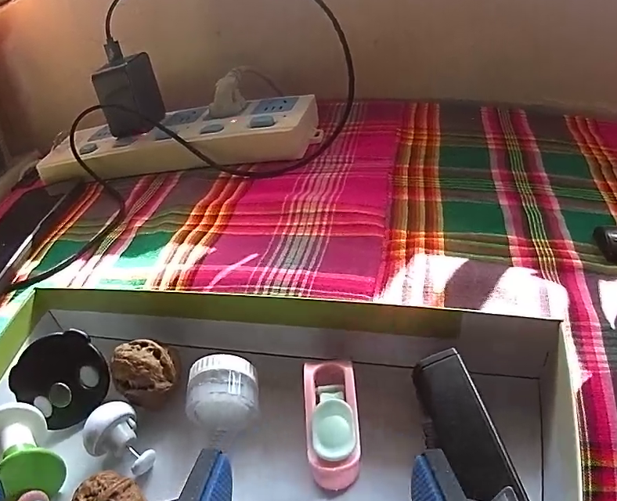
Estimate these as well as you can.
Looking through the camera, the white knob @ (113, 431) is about 16.4 cm away.
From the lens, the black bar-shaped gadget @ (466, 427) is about 13.5 cm away.
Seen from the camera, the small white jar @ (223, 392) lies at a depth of 16.3 cm.
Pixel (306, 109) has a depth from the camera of 36.7 cm.
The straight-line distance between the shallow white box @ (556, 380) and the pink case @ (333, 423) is 8.1 cm.
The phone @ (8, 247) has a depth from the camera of 31.3 cm.
